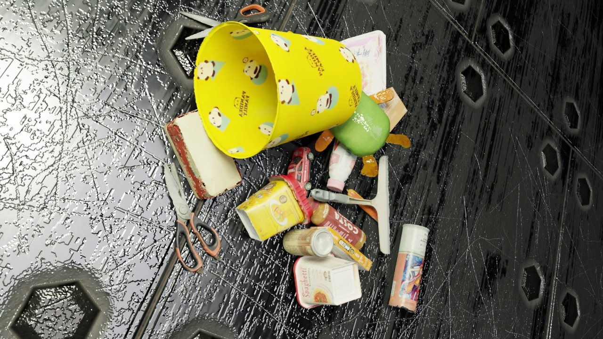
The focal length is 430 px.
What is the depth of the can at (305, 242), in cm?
93.0
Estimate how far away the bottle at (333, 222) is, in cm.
101.2
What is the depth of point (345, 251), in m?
0.99
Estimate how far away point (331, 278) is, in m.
0.89
